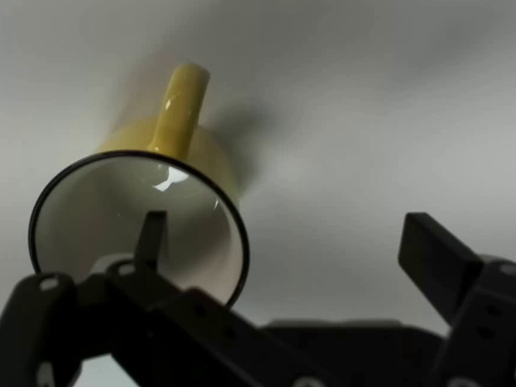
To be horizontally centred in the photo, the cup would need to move right.
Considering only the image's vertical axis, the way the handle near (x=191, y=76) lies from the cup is up.
